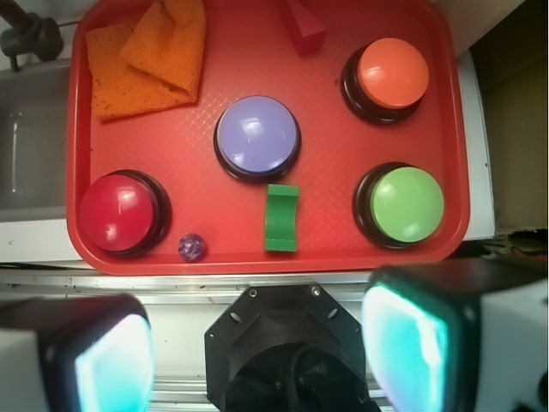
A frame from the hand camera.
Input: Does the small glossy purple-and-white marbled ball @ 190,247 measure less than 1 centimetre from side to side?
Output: nope
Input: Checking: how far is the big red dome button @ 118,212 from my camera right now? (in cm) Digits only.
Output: 24.8
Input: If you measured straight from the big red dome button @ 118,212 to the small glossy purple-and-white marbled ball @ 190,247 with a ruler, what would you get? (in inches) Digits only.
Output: 2.8
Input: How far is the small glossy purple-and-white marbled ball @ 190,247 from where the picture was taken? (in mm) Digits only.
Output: 260
